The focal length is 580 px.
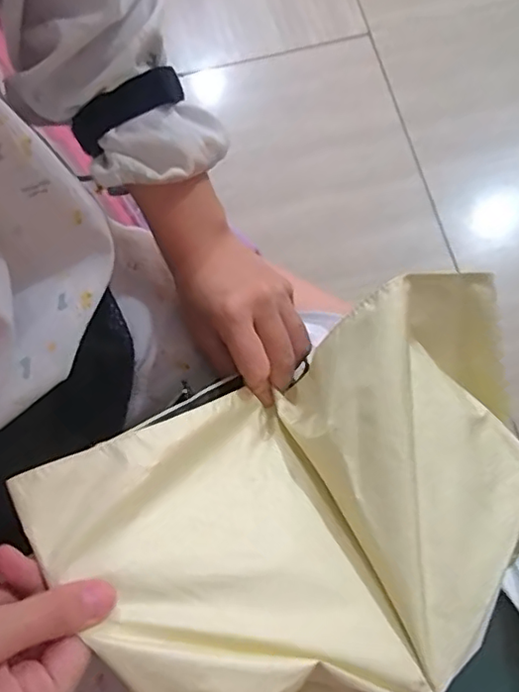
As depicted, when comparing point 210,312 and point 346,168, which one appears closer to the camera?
point 210,312

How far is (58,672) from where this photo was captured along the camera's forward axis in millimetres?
242

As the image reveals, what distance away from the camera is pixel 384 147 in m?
0.902

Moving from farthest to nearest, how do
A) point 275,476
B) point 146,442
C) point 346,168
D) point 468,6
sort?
point 468,6 → point 346,168 → point 275,476 → point 146,442

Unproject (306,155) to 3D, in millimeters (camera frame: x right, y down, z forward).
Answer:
(71, -292, 909)

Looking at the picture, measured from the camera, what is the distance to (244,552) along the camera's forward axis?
0.305 metres

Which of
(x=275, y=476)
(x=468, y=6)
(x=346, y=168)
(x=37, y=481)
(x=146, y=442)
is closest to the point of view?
(x=37, y=481)

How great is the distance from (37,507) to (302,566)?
5.55 inches

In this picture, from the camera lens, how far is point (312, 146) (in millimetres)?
914

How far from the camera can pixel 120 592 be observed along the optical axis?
27.3 centimetres

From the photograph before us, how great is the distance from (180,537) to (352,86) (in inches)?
32.83

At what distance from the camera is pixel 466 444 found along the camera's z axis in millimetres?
349

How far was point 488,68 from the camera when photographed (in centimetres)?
107.2

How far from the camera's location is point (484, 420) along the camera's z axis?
0.359 meters

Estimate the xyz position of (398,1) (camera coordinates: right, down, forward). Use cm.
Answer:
(27.0, -67.2, 117.0)

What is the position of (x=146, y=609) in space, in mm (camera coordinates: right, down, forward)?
(-54, 125, 272)

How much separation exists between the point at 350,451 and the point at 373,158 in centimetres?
67.5

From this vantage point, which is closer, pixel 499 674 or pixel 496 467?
pixel 496 467

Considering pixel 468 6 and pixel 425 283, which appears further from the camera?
pixel 468 6

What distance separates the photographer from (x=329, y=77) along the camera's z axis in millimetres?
942

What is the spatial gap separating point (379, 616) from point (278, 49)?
0.882 metres

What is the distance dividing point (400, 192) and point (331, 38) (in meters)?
0.293

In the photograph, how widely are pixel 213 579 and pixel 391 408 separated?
0.131 meters
